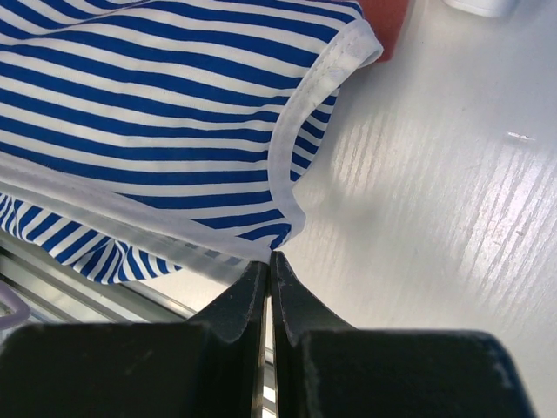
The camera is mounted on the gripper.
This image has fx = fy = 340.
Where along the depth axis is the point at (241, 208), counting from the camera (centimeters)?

16.0 centimeters

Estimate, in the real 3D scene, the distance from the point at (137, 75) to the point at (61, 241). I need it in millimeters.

101 millimeters

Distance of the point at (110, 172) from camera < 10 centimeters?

No

